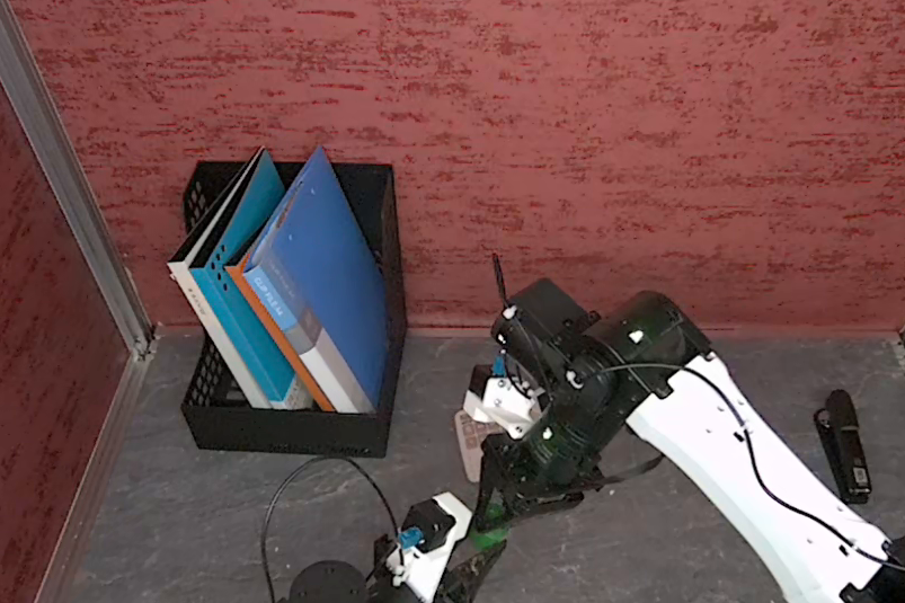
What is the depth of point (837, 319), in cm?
124.8
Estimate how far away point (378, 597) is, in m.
0.68
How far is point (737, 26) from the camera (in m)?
0.90
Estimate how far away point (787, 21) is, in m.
0.90
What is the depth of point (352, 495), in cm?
105.3
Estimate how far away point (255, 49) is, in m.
0.93
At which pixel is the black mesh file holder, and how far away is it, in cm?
(220, 414), 109.7 cm
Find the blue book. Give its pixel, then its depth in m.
(313, 264), 0.924 m
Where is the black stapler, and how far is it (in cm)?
(837, 422), 110.1 cm
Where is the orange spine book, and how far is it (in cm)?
(320, 400), 102.0 cm
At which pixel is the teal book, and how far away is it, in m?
(216, 283), 0.888 m
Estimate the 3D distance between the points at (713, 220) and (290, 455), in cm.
65.1
